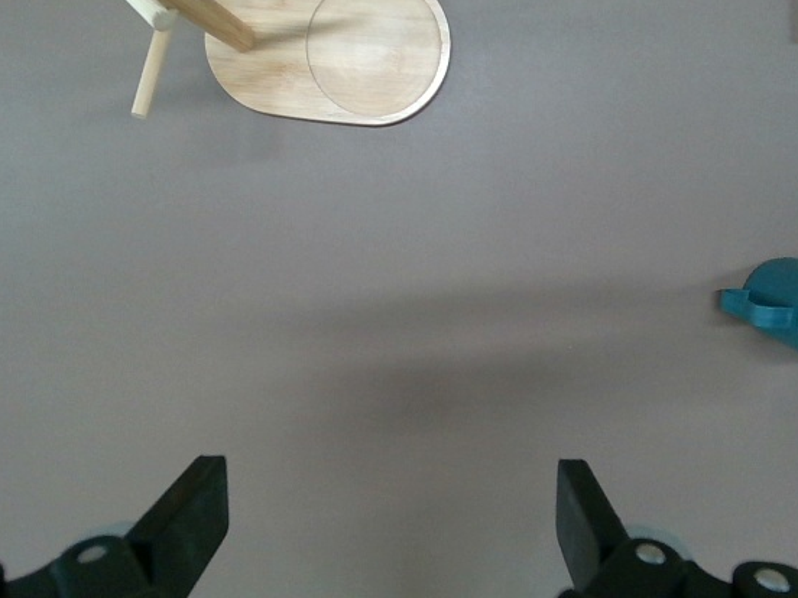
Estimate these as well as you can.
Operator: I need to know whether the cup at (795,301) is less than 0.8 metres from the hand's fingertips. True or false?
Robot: True.
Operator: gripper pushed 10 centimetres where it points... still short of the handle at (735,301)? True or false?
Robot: True.
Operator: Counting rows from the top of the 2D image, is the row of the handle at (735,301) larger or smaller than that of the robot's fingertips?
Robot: Smaller.
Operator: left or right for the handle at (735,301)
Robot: right
